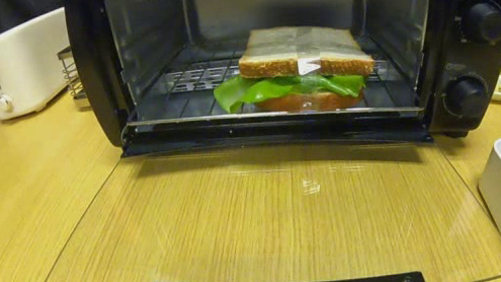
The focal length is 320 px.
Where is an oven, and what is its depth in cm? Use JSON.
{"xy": [431, 41], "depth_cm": 20.2}
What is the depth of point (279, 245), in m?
0.192
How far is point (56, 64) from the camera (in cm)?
38.2
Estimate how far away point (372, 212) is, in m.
0.210
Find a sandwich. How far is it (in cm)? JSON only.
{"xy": [306, 66], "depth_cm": 21.2}
